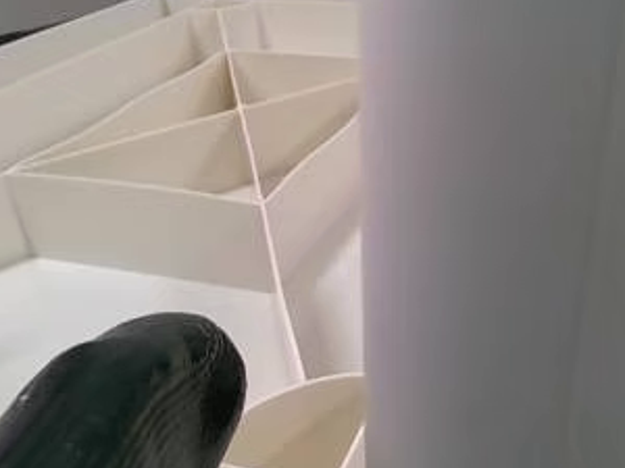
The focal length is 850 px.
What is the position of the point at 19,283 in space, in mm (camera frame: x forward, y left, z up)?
(308, 102, -18)

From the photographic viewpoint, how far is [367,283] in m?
0.063

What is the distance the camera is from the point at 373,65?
56mm

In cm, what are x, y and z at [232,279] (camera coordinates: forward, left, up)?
(29.1, 2.7, -1.6)

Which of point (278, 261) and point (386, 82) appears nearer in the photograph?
point (386, 82)

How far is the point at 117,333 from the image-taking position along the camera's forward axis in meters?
0.087

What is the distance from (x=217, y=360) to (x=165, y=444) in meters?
0.016

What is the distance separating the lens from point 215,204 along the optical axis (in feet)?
0.955

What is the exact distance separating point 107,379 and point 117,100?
1.342 feet

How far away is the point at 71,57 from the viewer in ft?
1.652

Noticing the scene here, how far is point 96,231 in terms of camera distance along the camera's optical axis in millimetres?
315

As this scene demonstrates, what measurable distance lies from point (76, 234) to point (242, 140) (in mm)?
79

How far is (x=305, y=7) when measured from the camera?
1.791 feet

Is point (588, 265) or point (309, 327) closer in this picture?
point (588, 265)

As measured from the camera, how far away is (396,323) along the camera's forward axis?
0.060 m

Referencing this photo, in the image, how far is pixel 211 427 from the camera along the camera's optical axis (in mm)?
90

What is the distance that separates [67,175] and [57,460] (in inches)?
10.90

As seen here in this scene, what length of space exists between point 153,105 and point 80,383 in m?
0.360

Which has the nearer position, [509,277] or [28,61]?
[509,277]

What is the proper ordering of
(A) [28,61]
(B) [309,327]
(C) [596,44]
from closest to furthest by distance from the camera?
1. (C) [596,44]
2. (B) [309,327]
3. (A) [28,61]

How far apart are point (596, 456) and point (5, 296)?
272mm

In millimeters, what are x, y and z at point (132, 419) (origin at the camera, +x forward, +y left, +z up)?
(72, 15, -15)

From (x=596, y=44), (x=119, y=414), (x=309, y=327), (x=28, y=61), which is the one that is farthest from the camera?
(x=28, y=61)
